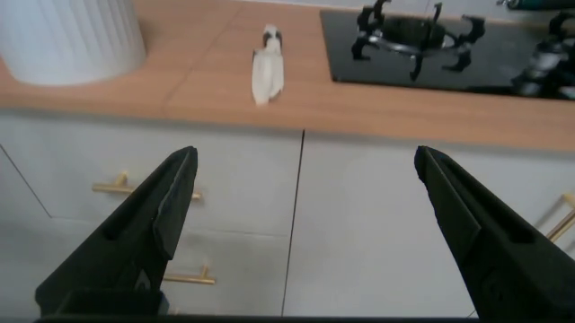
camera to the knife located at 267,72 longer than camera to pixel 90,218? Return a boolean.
False

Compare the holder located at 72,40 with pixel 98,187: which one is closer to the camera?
The holder located at 72,40.

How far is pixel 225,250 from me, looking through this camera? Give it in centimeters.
57.5 centimeters.

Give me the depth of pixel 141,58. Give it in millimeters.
396 millimeters.

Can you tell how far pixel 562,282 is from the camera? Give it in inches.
2.6 inches.

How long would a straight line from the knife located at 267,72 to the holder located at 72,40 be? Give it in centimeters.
21.9 centimeters.

